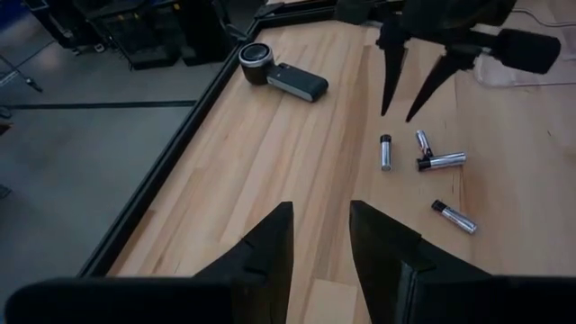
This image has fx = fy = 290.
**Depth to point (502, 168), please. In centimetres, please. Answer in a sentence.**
From the viewpoint of this photo, point (502, 168) is 30.4 cm away.

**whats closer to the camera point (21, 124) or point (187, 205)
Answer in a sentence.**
Between point (21, 124) and point (187, 205), the one closer to the camera is point (187, 205).

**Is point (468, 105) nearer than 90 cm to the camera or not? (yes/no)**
Yes.

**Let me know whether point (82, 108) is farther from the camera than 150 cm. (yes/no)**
Yes.

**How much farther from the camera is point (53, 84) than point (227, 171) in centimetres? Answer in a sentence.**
Along the depth axis, point (53, 84) lies beyond point (227, 171) by 270.9 cm.

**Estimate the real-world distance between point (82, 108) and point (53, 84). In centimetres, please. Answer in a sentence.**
Between point (82, 108) and point (53, 84), the distance is 96.5 cm.

